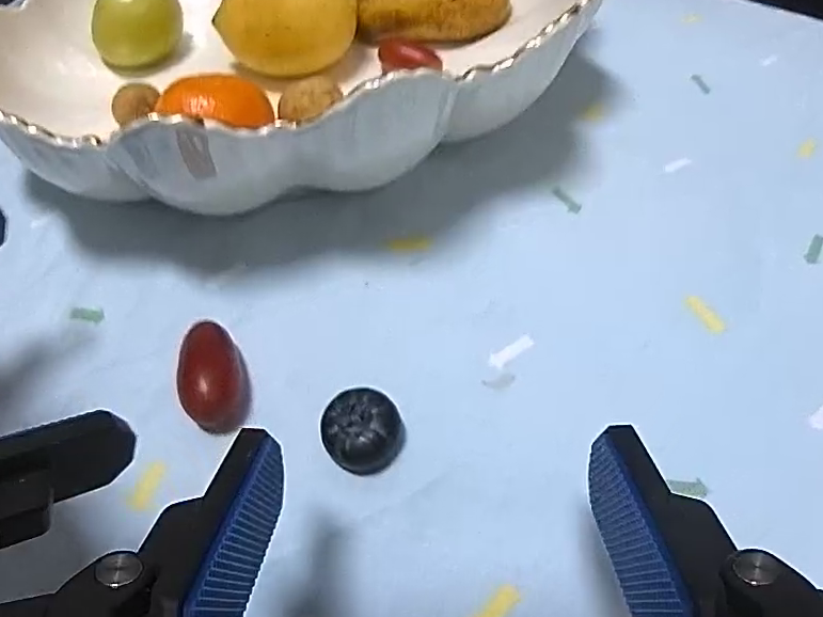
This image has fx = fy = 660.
Which side of the tomato at (212,378) would you tap to send it away from the middle of the picture, left or right?
1. left 2. right
2. right
Suppose the tomato at (212,378) is to be moved into the blueberry's column of the photo. Is the needed shift toward the left?
1. no 2. yes
1. no
